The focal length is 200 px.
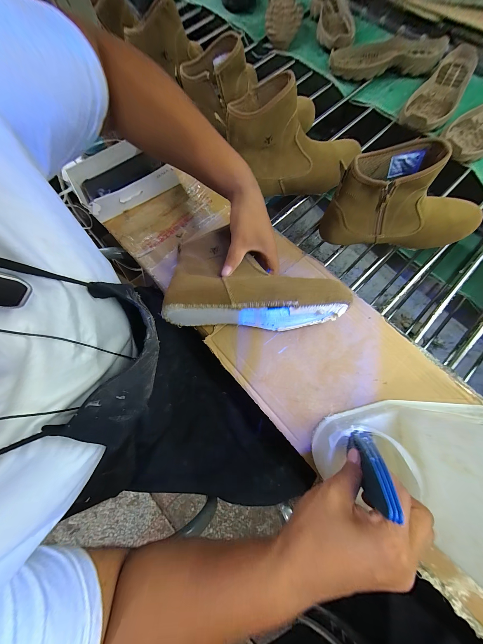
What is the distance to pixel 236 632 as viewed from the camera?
167 millimetres

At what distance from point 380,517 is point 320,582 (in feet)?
0.218

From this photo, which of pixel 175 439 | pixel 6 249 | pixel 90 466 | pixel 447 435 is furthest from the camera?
pixel 175 439

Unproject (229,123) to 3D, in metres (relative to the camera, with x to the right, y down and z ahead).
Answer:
(-0.020, -0.335, 0.344)

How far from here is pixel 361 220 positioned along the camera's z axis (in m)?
0.350

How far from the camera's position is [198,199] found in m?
0.422

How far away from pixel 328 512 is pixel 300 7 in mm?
1140

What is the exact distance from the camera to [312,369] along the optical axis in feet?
1.058

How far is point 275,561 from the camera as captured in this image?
0.540ft

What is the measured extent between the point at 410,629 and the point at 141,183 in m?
0.914

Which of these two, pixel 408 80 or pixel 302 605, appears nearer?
pixel 302 605

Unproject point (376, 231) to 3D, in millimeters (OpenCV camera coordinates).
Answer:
(240, -161, 363)

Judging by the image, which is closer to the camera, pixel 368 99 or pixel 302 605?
pixel 302 605

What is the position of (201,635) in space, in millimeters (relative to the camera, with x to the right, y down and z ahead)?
(-33, 258, 168)

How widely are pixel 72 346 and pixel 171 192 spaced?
37.8 cm

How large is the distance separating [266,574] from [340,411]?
199 mm

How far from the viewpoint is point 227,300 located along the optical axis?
0.875 ft

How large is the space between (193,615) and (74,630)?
0.093 m

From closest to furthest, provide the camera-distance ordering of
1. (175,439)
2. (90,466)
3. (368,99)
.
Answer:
(90,466) < (175,439) < (368,99)

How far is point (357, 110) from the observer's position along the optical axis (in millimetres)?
547

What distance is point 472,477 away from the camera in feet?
0.566

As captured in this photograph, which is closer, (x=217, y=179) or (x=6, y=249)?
(x=6, y=249)

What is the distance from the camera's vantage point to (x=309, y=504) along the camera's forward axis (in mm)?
180
